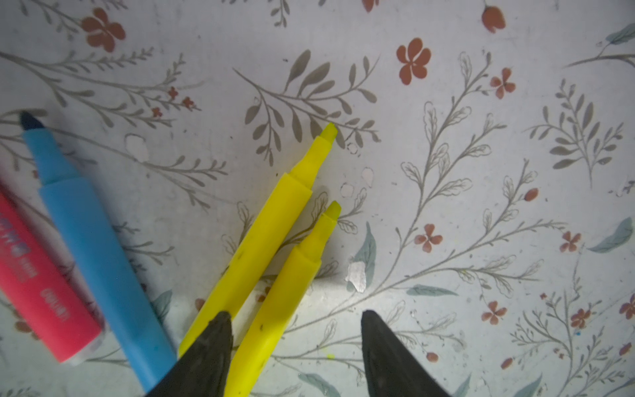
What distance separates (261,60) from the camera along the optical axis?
9.3cm

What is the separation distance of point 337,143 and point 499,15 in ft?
0.288

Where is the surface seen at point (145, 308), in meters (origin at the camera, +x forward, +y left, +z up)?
(0.102, 0.070, -0.048)

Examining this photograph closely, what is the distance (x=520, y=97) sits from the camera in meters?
0.105

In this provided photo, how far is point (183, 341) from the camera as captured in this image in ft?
0.340

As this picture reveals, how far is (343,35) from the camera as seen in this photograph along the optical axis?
0.094 meters

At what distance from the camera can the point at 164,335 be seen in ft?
0.357

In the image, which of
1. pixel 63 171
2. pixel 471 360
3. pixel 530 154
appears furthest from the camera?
pixel 471 360

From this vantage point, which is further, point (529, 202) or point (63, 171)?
point (529, 202)

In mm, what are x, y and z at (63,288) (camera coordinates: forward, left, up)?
(97, 102, -38)

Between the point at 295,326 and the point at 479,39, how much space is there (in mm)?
154

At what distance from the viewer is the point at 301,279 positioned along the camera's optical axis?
100 mm

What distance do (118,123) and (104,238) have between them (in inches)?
1.78

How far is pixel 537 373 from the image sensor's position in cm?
13.7

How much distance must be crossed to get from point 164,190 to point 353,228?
89 mm

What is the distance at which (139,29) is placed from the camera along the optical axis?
0.287ft

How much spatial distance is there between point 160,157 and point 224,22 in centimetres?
5.8

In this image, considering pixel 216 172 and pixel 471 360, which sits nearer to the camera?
pixel 216 172

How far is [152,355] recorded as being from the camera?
0.333 ft

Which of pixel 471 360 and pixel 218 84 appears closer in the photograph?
pixel 218 84

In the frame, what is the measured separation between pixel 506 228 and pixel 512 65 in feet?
0.244

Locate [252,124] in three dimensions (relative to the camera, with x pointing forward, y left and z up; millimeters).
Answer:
(97, 20, 29)

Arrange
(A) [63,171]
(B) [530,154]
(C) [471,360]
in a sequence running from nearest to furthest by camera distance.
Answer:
(A) [63,171] < (B) [530,154] < (C) [471,360]
